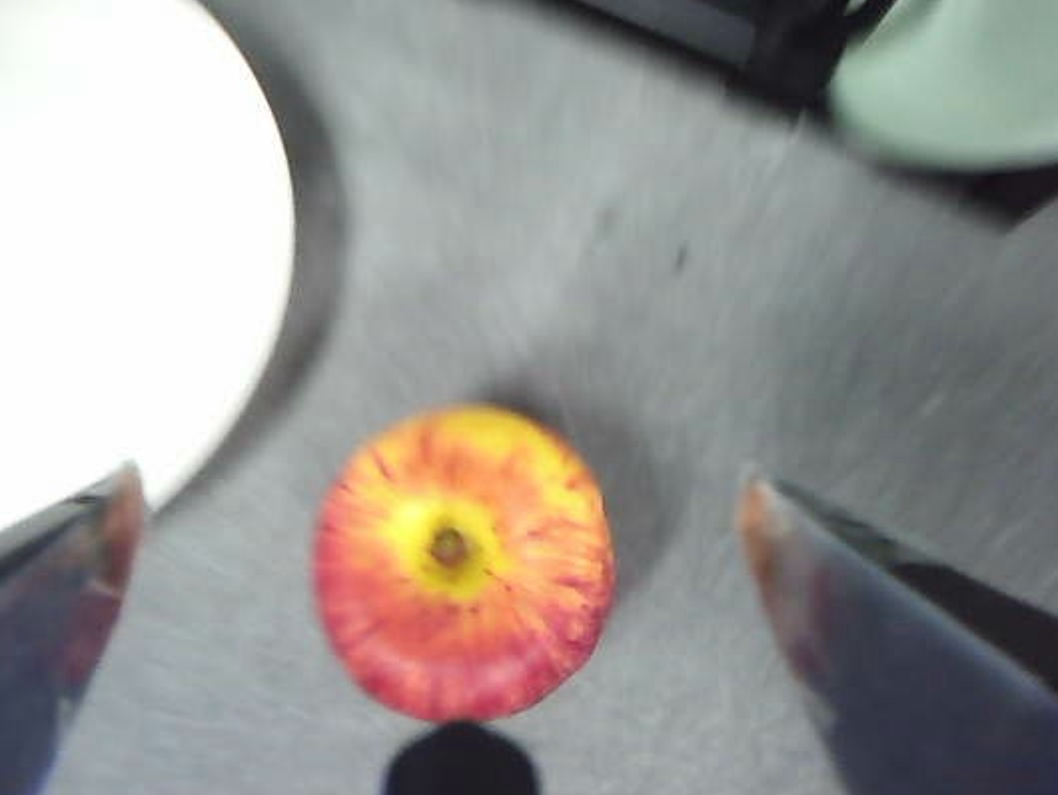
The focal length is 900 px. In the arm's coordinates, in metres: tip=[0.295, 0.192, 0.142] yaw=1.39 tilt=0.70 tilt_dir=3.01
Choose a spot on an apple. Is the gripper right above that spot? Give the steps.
Apple: at (464, 560)
Spot straight below the gripper: (455, 531)
Error right in the picture ≈ 0.002 m
Error up in the picture ≈ -0.006 m
Picture right, in the arm's axes = (cos(yaw), sin(yaw)) = (cos(1.39), sin(1.39)) = (0.180, 0.984)
Picture up, in the arm's axes = (-sin(yaw), cos(yaw)) = (-0.984, 0.180)
Move = error right * picture right + error up * picture up = 0.002 * (0.180, 0.984) + (-0.006) * (-0.984, 0.180) = (0.006, 0.001) m
Goal = tip + move = (0.295, 0.192) + (0.006, 0.001) = (0.301, 0.193) m
Length of the move = sqrt(0.006^2 + 0.001^2) = 0.006 m
Lined up (within 0.02 m)? 0.006 < 0.02, so yes
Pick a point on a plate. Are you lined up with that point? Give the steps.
Plate: at (14, 240)
Spot straight below the gripper: (455, 531)
Error right in the picture ≈ -0.138 m
Error up in the picture ≈ 0.093 m
Picture right, in the arm's axes = (cos(yaw), sin(yaw)) = (cos(1.39), sin(1.39)) = (0.180, 0.984)
Picture up, in the arm's axes = (-sin(yaw), cos(yaw)) = (-0.984, 0.180)
Move = error right * picture right + error up * picture up = -0.138 * (0.180, 0.984) + 0.093 * (-0.984, 0.180) = (-0.116, -0.119) m
Goal = tip + move = (0.295, 0.192) + (-0.116, -0.119) = (0.179, 0.073) m
Length of the move = sqrt((-0.116)^2 + (-0.119)^2) = 0.166 m
Lined up (within 0.02 m)? 0.166 >= 0.02, so no
